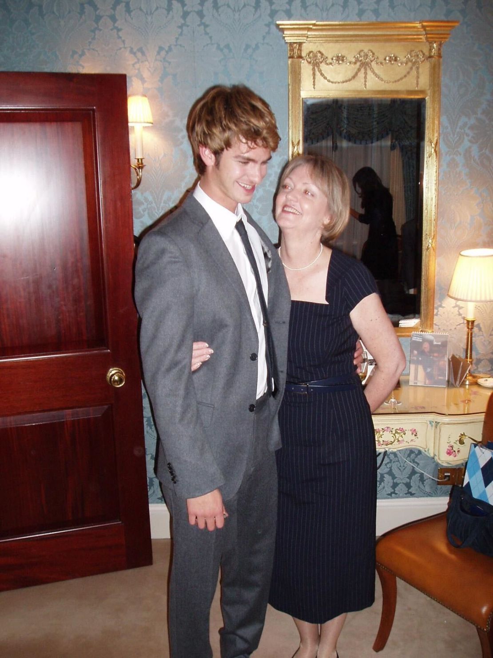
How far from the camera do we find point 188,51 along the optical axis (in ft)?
7.81

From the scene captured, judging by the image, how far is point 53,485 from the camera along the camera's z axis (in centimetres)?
240

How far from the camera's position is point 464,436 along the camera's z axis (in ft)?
7.54

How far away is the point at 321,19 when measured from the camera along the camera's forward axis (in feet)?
7.86

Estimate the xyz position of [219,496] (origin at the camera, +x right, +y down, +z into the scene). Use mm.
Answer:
(-72, 443, 1457)

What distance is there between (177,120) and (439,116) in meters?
1.17

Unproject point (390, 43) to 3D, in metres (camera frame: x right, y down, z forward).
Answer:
(0.63, -1.25, 2.41)

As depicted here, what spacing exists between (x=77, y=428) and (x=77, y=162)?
3.65 feet

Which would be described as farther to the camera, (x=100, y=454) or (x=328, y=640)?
(x=100, y=454)

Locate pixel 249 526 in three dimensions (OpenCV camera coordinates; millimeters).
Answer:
(9, 620, 1727)

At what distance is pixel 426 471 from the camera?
2850mm

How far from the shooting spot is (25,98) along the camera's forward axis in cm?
209

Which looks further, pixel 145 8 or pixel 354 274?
pixel 145 8

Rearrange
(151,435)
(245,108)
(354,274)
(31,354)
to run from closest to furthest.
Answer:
1. (245,108)
2. (354,274)
3. (31,354)
4. (151,435)

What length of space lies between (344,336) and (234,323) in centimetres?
44

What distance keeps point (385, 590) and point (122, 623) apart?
41.6 inches

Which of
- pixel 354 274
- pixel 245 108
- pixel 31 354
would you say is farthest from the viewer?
pixel 31 354

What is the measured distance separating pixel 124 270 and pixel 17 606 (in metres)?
1.49

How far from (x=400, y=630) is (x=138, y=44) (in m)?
2.66

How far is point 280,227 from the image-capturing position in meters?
1.75

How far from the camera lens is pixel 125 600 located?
7.72 feet

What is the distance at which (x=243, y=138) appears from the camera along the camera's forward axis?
4.73 feet
